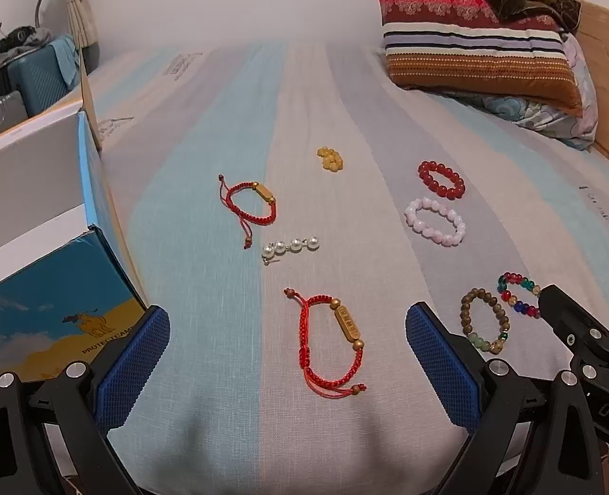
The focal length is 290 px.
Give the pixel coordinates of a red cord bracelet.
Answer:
(330, 345)

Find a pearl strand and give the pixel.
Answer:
(290,248)

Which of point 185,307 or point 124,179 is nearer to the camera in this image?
point 185,307

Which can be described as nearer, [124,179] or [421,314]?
[421,314]

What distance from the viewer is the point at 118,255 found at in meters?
0.16

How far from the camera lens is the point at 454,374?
0.244 feet

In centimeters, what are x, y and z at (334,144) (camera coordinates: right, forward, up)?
(4.8, 43.3, 15.8)

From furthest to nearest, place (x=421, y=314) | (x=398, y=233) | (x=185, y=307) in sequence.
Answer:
(x=398, y=233), (x=185, y=307), (x=421, y=314)

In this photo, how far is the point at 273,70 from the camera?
776mm

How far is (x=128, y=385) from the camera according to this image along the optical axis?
0.07 metres

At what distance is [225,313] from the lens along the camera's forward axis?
22.2 cm

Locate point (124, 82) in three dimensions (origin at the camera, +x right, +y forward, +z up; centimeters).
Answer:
(-60.9, 74.4, 55.5)

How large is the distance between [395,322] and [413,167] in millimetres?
259

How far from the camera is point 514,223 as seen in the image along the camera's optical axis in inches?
12.63

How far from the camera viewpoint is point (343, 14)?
92.9 cm

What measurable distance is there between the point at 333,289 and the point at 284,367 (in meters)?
0.08

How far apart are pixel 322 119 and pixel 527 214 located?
0.40 metres

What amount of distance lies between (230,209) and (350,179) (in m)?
0.15

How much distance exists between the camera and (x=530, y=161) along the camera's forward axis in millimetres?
466
